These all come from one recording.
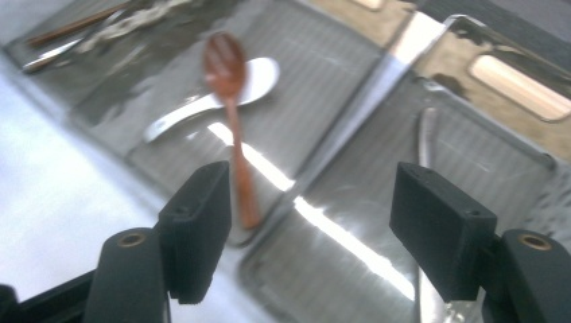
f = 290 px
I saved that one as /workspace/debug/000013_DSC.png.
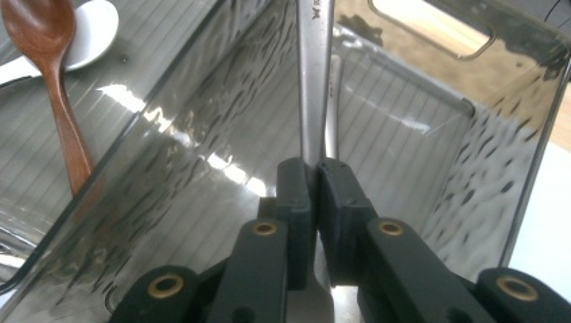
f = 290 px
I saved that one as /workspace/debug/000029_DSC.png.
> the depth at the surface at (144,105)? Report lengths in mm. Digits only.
122
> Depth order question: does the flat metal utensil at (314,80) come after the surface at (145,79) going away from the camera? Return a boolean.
False
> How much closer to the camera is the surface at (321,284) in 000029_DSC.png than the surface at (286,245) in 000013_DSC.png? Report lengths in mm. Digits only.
146
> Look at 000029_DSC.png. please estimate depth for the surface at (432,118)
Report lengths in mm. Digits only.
228
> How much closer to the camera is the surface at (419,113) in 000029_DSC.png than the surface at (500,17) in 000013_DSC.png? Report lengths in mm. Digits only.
139
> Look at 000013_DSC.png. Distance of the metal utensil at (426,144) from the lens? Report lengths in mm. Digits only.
264
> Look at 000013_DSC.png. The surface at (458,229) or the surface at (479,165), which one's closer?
surface at (458,229)
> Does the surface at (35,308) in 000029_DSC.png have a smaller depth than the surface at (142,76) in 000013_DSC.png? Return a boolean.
True
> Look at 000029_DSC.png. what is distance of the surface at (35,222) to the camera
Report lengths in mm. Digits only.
174
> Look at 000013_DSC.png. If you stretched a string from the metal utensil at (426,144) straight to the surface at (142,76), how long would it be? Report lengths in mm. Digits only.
285
